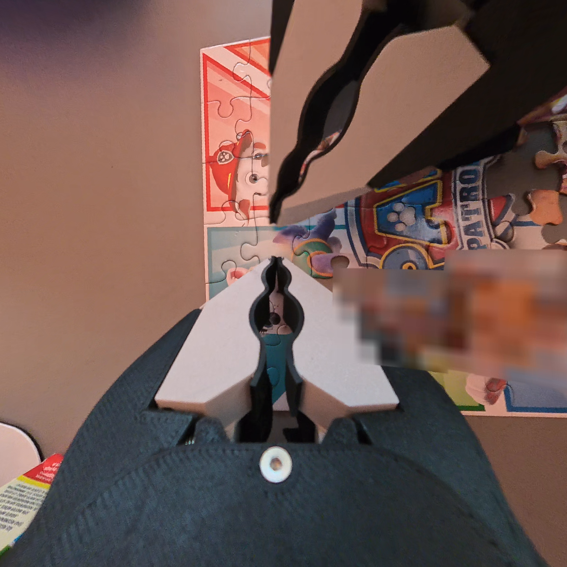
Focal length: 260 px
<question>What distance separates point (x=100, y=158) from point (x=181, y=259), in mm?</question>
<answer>The actual distance between point (x=100, y=158) and point (x=181, y=259) is close to 93 mm.</answer>
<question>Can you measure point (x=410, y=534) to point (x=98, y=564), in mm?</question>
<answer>From point (x=410, y=534) to point (x=98, y=564) it is 48 mm.</answer>
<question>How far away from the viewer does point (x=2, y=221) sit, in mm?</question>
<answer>Point (x=2, y=221) is at a depth of 181 mm.</answer>
